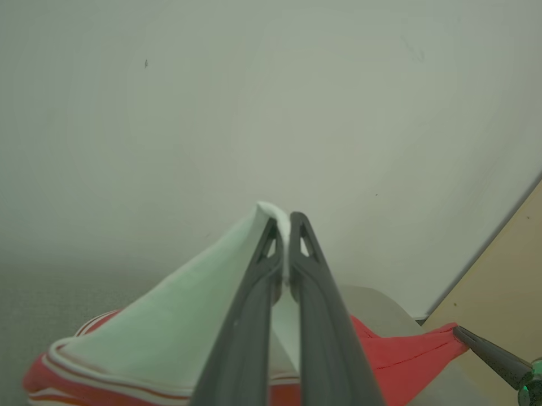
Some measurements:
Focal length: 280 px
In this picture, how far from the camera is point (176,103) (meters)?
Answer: 0.410 meters
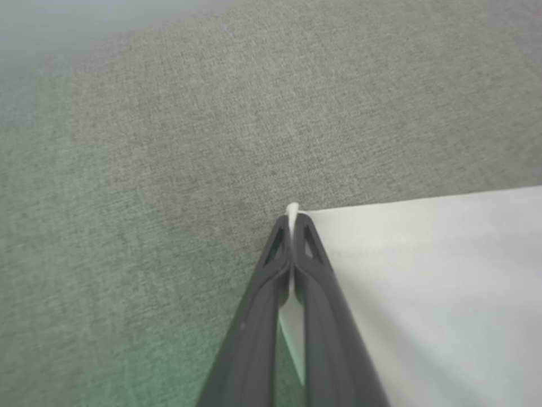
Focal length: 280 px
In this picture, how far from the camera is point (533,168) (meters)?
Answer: 0.092 meters
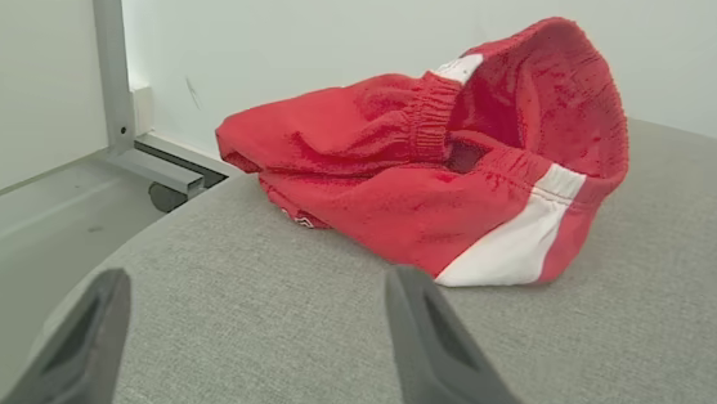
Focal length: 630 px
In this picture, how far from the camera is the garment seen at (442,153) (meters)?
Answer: 0.348 meters
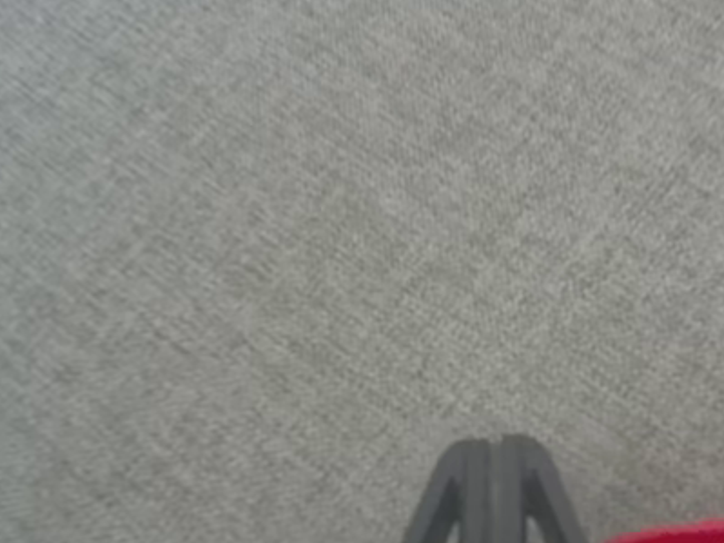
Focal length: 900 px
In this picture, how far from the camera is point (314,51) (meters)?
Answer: 0.157 meters
